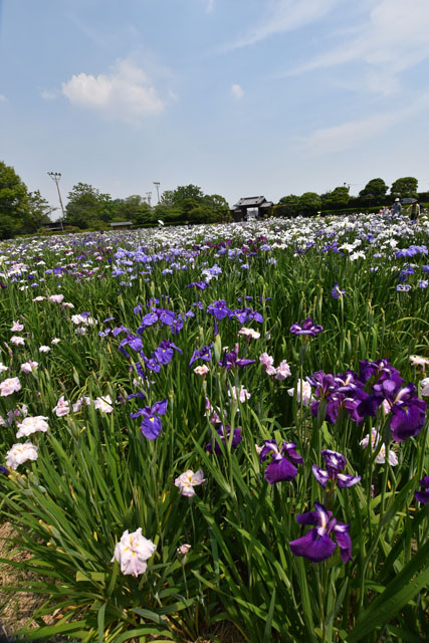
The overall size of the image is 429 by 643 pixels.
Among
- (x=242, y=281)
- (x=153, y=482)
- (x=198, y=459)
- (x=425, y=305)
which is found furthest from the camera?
(x=242, y=281)

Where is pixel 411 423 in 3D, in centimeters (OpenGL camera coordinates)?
(53, -28, -85)

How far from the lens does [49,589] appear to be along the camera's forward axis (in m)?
1.36

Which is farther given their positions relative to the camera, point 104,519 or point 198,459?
point 198,459

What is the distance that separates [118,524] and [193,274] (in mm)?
3644

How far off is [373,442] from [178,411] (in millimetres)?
1079

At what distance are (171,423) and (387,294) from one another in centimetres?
348

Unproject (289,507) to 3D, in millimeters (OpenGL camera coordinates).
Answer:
(301, -746, -1265)

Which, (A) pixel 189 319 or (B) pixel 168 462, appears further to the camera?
(A) pixel 189 319

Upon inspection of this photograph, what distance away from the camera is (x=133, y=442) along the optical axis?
1623 mm

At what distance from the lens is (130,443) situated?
1.72 metres

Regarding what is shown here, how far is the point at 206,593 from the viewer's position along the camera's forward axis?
4.82 feet

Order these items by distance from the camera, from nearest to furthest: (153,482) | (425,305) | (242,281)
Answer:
1. (153,482)
2. (425,305)
3. (242,281)

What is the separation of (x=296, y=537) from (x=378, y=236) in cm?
597

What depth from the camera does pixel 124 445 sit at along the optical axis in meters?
2.12

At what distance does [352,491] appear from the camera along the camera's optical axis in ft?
3.67

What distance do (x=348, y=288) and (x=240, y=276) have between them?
1870mm

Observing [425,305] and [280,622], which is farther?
[425,305]

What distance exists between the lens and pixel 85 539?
4.79 feet

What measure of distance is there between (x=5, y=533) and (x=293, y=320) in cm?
290

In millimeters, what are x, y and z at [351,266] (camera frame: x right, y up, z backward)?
(1903, 763, -4402)

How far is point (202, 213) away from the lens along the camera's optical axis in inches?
1815

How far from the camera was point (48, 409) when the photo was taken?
226 centimetres
